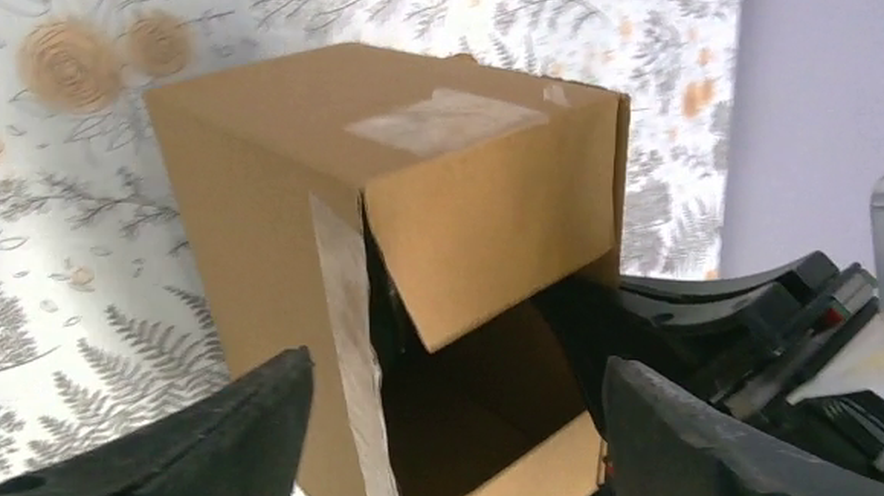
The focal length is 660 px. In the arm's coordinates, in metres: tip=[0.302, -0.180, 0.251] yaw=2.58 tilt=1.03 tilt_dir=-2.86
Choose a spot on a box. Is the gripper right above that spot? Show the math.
Box: pixel (446, 157)
Where the gripper would land: (91, 268)
Error right in the picture ~ 0.031 m
Error up in the picture ~ 0.049 m
Picture right, in the arm's axes = (cos(yaw), sin(yaw)) = (cos(2.58), sin(2.58)) = (-0.846, 0.533)
Picture up, in the arm's axes = (-sin(yaw), cos(yaw)) = (-0.533, -0.846)
Move = error right * picture right + error up * picture up = 0.031 * (-0.846, 0.533) + 0.049 * (-0.533, -0.846) = (-0.052, -0.025) m
New position = tip + move = (0.302, -0.180) + (-0.052, -0.025) = (0.250, -0.205) m
Distance to move = sqrt((-0.052)**2 + (-0.025)**2) = 0.058 m
Lined up (within 0.02 m)? 0.058 >= 0.02, so no
